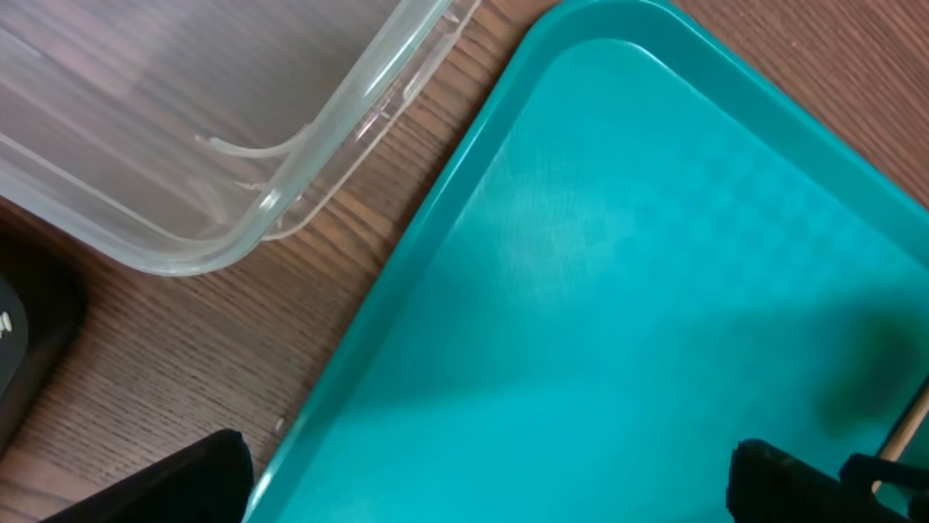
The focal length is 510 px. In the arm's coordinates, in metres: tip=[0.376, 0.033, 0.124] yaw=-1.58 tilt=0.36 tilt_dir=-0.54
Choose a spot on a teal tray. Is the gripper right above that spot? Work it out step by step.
Teal tray: at (670, 287)
Going straight down, the gripper lands at: (434, 316)
Error right in the picture ~ 0.111 m
Error up in the picture ~ 0.010 m
Picture right, in the arm's axes = (cos(yaw), sin(yaw)) = (cos(-1.58), sin(-1.58)) = (-0.009, -1.000)
Picture up, in the arm's axes = (-sin(yaw), cos(yaw)) = (1.000, -0.009)
Move = error right * picture right + error up * picture up = 0.111 * (-0.009, -1.000) + 0.010 * (1.000, -0.009) = (0.009, -0.111) m
New position = tip + move = (0.376, 0.033) + (0.009, -0.111) = (0.385, -0.078) m
Length of the move = sqrt(0.009**2 + (-0.111)**2) = 0.111 m
Lined up (within 0.02 m)? 0.111 >= 0.02, so no
